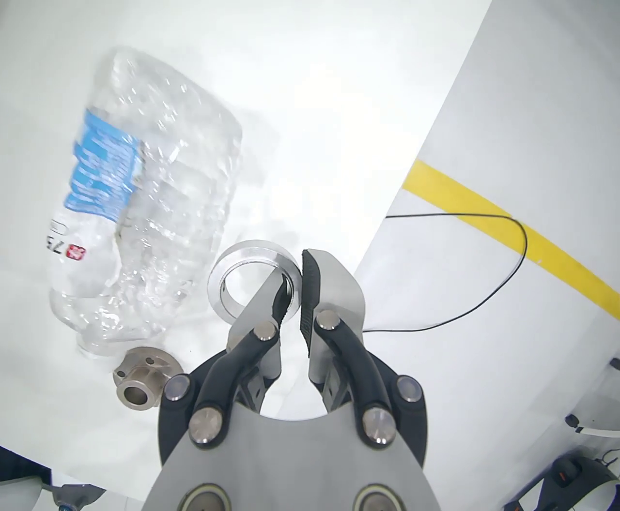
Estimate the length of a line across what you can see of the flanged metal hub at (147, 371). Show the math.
Actual span ~ 4.5 cm
Edge pixels: (124, 404), (163, 351)
Apparent span = sqrt((163 - 124)**2 + (404 - 351)**2) = 66 px
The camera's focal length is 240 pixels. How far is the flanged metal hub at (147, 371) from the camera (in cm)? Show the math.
Depth = focal length * actual span / apparent span = 240 * 4.5 / 66 = 16.4 cm
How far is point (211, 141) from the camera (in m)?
0.11
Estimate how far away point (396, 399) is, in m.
0.07
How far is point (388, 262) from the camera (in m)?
0.76
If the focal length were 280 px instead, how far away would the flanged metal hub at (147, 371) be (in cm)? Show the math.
Depth = focal length * actual span / apparent span = 280 * 4.5 / 66 = 19.1 cm
